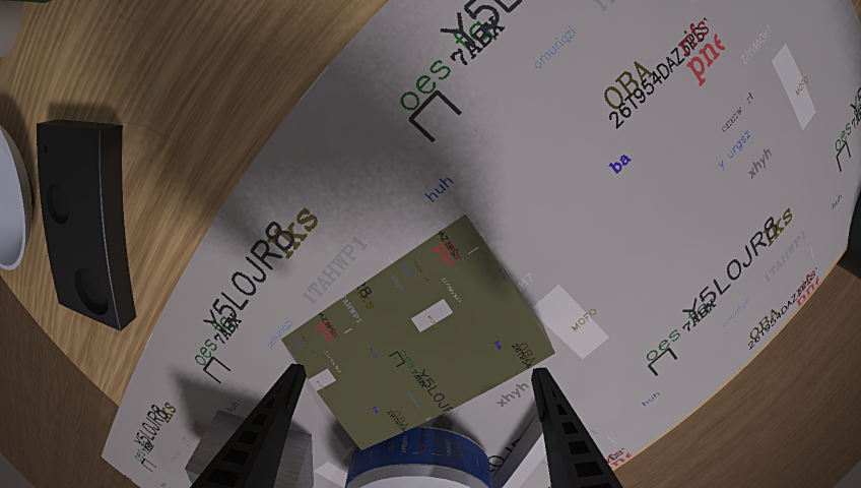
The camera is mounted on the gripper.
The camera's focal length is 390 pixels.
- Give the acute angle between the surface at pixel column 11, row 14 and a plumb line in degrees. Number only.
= 8
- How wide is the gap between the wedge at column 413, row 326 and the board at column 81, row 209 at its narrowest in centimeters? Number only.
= 10
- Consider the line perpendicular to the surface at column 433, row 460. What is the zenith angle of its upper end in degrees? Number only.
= 90
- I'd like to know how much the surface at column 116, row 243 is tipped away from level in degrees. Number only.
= 90
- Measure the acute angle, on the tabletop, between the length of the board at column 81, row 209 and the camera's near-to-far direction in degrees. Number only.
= 11
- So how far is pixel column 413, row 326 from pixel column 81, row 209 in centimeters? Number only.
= 18
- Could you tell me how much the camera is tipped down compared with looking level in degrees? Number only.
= 69
